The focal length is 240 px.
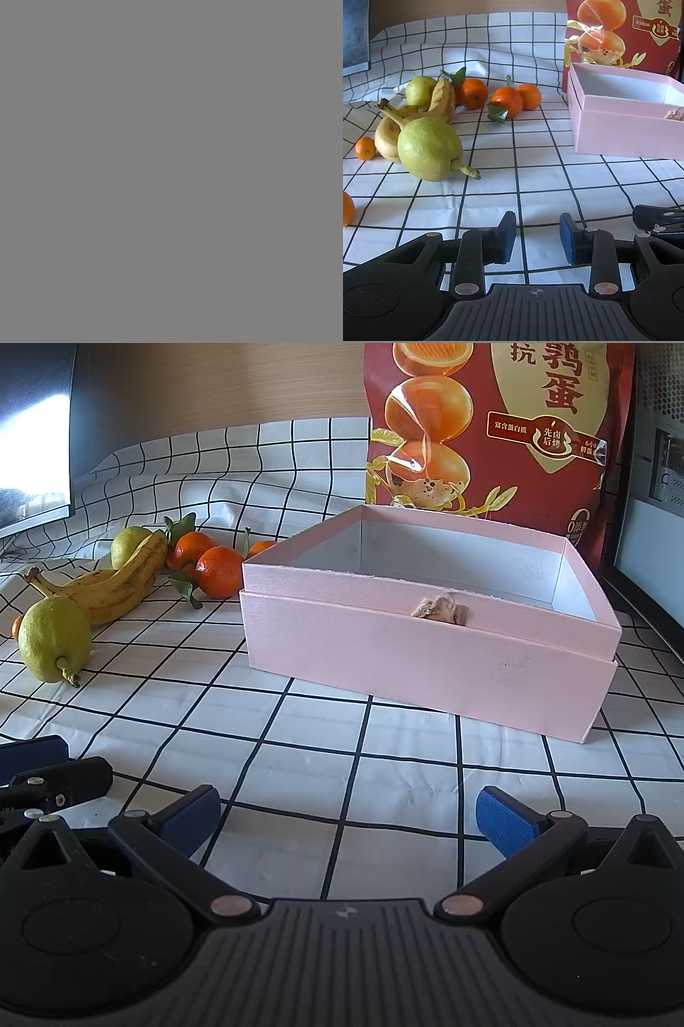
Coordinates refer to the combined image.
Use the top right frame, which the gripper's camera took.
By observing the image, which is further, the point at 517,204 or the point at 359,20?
the point at 359,20

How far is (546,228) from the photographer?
0.559ft

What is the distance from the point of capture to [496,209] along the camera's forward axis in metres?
0.189

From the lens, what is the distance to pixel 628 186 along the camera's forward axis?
0.205 meters

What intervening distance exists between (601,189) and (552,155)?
71mm

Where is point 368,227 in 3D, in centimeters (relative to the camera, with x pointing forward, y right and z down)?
(17.0, -12.4, 4.9)

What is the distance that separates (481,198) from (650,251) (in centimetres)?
15.0

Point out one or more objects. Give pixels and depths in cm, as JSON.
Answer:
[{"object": "red snack bag", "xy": [627, 12], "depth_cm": 31.4}, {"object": "pink box", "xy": [649, 138], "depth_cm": 22.9}, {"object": "large green pear", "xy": [429, 153], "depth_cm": 19.0}]

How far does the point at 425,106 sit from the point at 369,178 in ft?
0.568

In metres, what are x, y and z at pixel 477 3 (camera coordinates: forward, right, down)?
(0.404, -0.085, -0.349)

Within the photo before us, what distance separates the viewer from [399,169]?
0.786 feet

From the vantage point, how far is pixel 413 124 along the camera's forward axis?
0.652 ft

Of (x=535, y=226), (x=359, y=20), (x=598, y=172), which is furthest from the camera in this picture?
(x=359, y=20)

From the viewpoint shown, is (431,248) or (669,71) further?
(669,71)

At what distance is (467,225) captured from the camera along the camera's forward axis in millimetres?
175

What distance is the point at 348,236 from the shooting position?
0.525 ft

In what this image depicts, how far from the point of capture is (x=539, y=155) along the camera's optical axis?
0.254m

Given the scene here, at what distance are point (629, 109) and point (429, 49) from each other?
38.9 centimetres
